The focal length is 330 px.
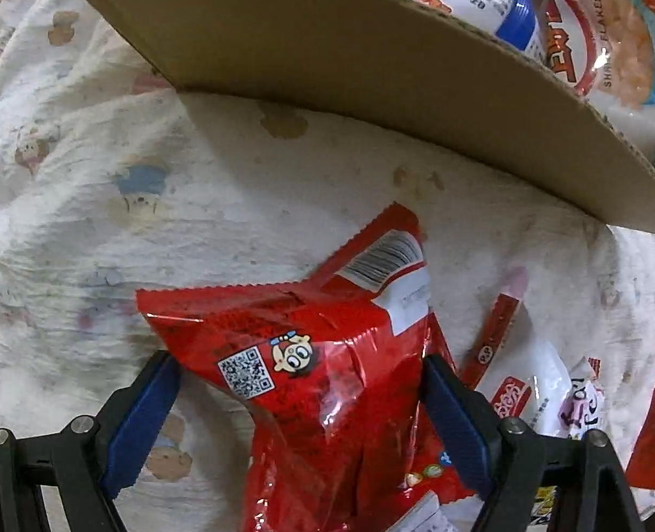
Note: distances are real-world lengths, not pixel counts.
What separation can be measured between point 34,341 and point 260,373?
0.103 metres

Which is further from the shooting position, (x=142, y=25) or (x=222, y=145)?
(x=222, y=145)

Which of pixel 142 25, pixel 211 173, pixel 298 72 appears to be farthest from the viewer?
pixel 211 173

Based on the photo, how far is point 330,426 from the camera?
3.26 inches

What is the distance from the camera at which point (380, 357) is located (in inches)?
3.56

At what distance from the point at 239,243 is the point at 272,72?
0.060 metres

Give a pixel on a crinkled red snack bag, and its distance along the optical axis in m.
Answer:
(322, 396), 0.082 m

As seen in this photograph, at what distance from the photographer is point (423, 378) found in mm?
103

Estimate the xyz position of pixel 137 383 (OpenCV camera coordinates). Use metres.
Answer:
(-0.055, 0.035, 0.081)

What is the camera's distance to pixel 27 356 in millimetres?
94

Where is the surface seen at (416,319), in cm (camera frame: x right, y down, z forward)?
(2.8, 1.6, 10.0)

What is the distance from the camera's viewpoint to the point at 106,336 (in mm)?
99

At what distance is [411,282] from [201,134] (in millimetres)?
92

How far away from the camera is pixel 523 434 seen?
0.066 meters

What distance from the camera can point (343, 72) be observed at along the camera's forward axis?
3.33 inches

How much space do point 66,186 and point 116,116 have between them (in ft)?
0.111

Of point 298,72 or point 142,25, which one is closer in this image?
point 142,25

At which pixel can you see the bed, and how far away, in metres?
[80,202], 0.096 metres

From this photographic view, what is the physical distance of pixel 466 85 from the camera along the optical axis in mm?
71
